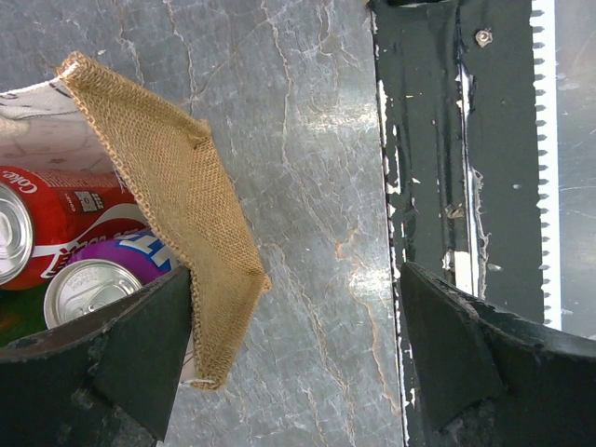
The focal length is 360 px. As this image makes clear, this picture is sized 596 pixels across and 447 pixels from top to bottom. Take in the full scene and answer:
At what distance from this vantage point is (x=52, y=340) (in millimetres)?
76

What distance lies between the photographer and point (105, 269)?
0.170 meters

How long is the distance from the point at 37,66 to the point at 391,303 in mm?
328

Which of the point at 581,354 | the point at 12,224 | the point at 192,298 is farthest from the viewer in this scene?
the point at 12,224

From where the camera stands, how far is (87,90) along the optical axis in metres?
0.125

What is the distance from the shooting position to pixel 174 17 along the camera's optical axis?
0.877 ft

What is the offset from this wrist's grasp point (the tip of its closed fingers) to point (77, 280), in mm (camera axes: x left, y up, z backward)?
(106, -9, -24)

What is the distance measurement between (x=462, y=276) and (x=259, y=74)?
0.218 meters

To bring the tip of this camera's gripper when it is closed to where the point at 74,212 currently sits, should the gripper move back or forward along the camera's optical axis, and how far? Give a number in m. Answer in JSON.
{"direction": "forward", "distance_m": 0.045}

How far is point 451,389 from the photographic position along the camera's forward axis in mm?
99

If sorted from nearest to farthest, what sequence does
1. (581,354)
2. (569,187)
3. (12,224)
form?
(581,354)
(12,224)
(569,187)

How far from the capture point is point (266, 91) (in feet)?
0.890

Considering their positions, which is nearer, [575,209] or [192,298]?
[192,298]

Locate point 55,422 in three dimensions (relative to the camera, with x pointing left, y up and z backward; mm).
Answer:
(44, -36, -64)

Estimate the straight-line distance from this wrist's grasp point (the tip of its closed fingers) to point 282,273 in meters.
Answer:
0.140

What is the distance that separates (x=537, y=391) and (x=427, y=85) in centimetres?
24.6

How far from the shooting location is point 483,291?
0.918ft

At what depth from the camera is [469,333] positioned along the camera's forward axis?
0.285ft

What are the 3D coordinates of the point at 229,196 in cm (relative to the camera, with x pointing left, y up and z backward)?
(5.5, 1.9, -26.9)

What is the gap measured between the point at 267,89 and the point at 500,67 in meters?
0.169

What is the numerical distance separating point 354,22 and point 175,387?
0.259 m

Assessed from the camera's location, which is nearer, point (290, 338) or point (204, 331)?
point (204, 331)

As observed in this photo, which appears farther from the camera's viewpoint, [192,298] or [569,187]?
[569,187]

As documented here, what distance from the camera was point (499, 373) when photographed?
0.074 metres

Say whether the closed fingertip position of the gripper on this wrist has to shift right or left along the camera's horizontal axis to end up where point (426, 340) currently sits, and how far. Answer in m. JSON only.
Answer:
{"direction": "right", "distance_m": 0.042}

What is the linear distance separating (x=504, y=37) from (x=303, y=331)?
0.264 metres

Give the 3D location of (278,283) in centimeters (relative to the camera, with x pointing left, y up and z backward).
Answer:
(2.0, -4.8, -28.8)
